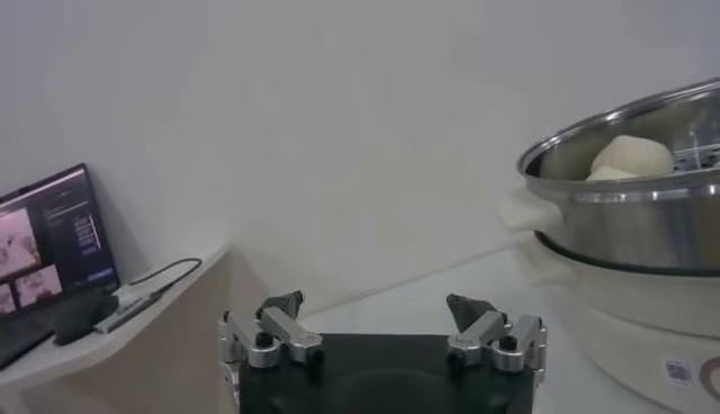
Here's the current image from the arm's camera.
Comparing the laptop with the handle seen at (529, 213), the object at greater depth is the laptop.
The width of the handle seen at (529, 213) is 0.056 m.
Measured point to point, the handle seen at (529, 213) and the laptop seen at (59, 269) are 0.831 m apart.
